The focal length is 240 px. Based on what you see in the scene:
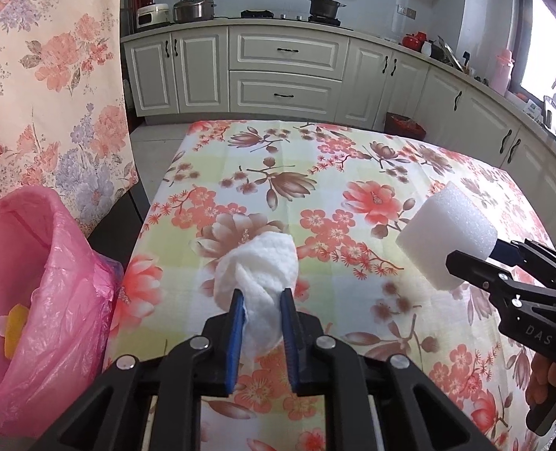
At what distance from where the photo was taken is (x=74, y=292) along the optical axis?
118mm

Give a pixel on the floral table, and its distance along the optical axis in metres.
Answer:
(343,167), 0.313 metres

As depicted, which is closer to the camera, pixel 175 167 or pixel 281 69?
pixel 175 167

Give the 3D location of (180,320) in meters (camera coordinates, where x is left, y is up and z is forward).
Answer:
(0.075, -0.073, 0.167)

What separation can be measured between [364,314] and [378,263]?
55mm

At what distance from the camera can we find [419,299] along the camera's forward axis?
19.3cm

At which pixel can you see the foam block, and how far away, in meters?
(447, 238), 0.146 meters

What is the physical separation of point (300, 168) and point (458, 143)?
4.172 feet

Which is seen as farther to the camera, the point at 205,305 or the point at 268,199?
the point at 268,199

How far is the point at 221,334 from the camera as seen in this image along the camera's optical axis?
0.081m

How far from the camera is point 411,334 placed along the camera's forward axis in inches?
6.74

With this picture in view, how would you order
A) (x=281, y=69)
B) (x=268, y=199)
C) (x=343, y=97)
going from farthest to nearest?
(x=343, y=97) → (x=281, y=69) → (x=268, y=199)

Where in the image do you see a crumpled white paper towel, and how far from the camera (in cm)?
(259, 262), 12.3 cm

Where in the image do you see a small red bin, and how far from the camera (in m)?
(401, 123), 1.348 m

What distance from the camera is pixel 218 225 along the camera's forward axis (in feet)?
0.758

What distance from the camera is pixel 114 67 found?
1.166ft

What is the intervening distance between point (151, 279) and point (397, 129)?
161.8 centimetres

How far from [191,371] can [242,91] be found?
5.560 feet

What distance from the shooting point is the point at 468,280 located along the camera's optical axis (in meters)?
0.131

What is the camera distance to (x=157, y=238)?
21.4 cm

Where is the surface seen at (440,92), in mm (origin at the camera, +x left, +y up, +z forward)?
(-1032, 846, 1106)

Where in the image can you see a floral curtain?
(39, 96)
